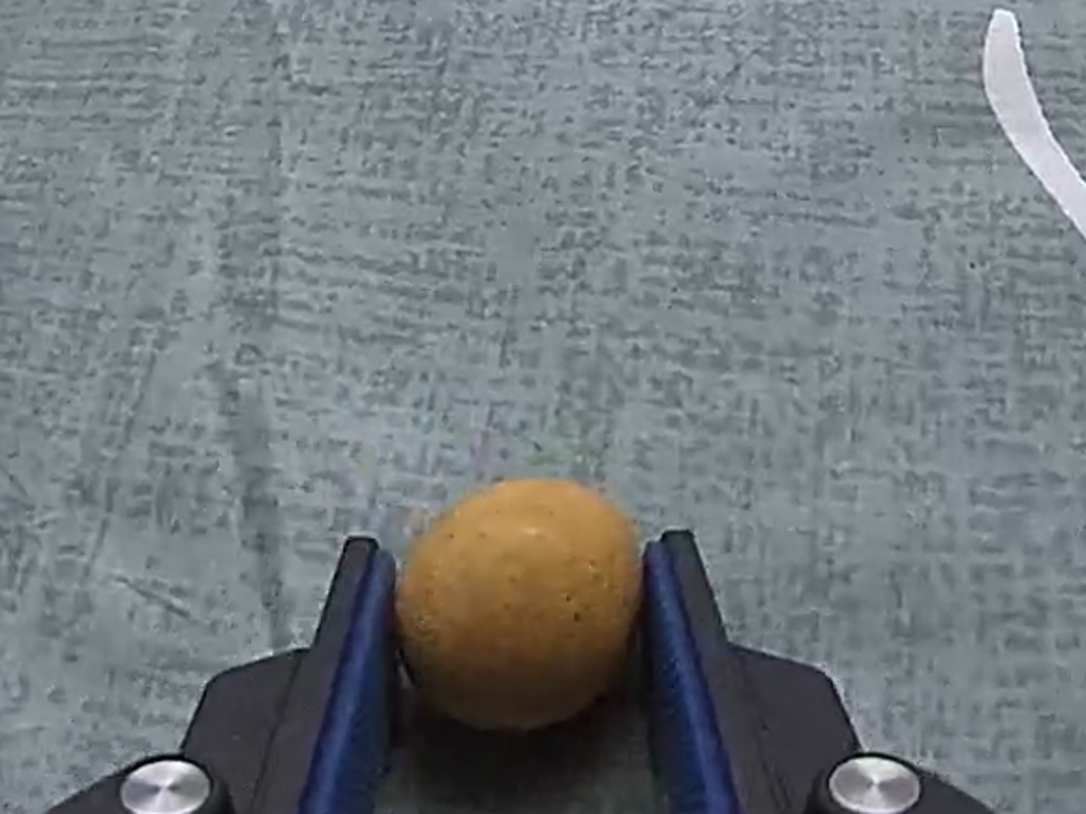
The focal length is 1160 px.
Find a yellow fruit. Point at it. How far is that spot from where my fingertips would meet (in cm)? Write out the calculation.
Where the fingertips would meet: pixel (528, 595), depth ~ 12.9 cm
Yellow fruit: pixel (512, 599), depth ~ 10.8 cm
Forward = object depth - fingertip depth = 10.8 - 12.9 = -2.1 cm
Right of the fingertips ~ -0.2 cm
Down from the fingertips ~ -0.6 cm
Straight-line distance = sqrt(forward**2 + right**2 + down**2) = sqrt((-2.1)**2 + (-0.2)**2 + (-0.6)**2) = 2.2 cm
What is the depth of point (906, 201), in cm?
15.4
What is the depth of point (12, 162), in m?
0.184
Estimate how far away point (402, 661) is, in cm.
11.9
